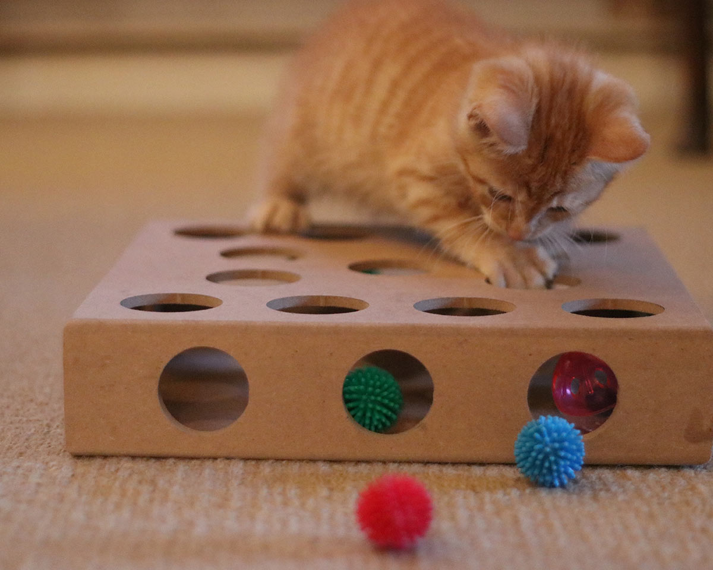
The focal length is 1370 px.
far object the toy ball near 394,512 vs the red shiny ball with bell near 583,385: red shiny ball with bell
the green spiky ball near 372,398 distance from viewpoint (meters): 0.66
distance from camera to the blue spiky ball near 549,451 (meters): 0.60
